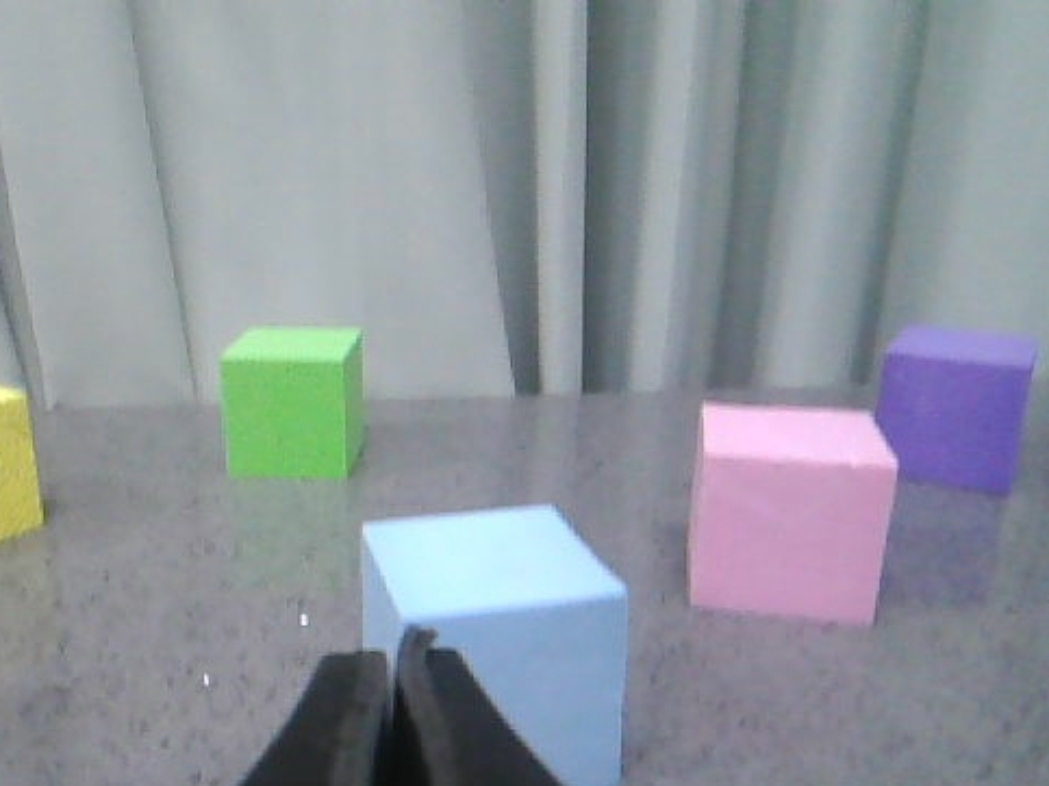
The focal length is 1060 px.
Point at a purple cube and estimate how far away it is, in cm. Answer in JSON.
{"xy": [954, 391], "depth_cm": 49.2}
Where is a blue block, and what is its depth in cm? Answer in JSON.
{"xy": [509, 587], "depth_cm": 28.3}
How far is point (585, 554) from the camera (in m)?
0.300
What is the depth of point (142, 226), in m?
0.606
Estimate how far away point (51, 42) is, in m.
0.565
